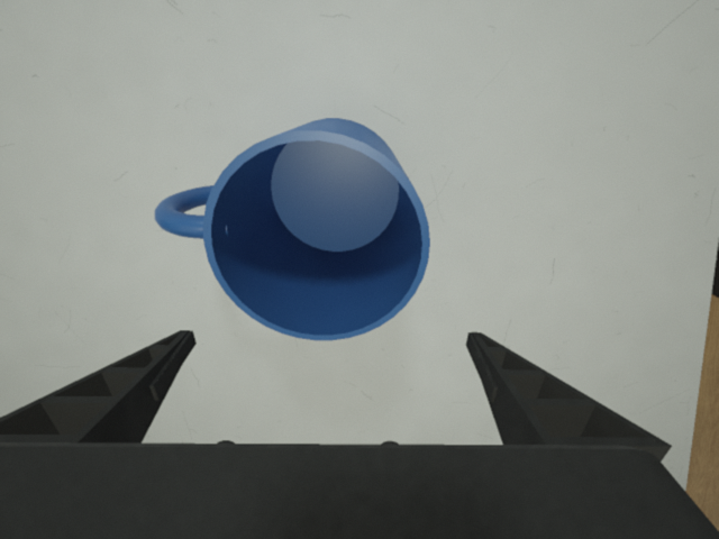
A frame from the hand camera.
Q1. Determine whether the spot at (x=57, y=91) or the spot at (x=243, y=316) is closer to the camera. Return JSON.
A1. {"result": "spot at (x=57, y=91)"}

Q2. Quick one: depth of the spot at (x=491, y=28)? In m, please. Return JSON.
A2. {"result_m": 0.171}

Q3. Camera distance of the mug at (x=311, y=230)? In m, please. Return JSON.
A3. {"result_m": 0.218}

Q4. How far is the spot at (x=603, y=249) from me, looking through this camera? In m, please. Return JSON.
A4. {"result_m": 0.227}

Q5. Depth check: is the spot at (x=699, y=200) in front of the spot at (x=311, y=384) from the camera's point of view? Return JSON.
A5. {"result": true}

